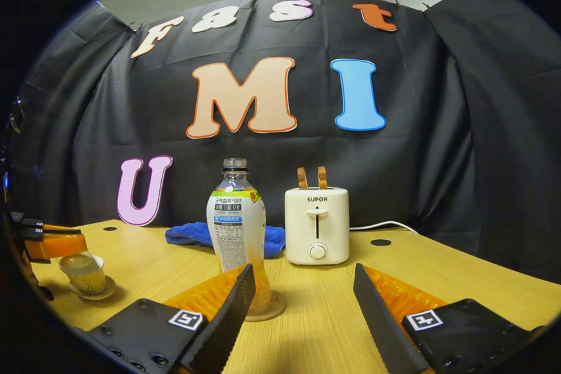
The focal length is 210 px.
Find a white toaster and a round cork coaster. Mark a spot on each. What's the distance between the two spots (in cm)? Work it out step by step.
White toaster: pixel (316, 206), depth ≈ 39.3 cm
Round cork coaster: pixel (275, 307), depth ≈ 23.6 cm
Offset in the image plane ≈ 15.7 cm
Depth offset = 39.3 - 23.6 = 15.7 cm
Distance = √(offset in the image plane² + depth offset²) = √(15.7² + 15.7²) = 22.2 cm
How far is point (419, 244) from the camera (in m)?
0.481
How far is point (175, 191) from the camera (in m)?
0.638
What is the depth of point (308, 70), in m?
0.659
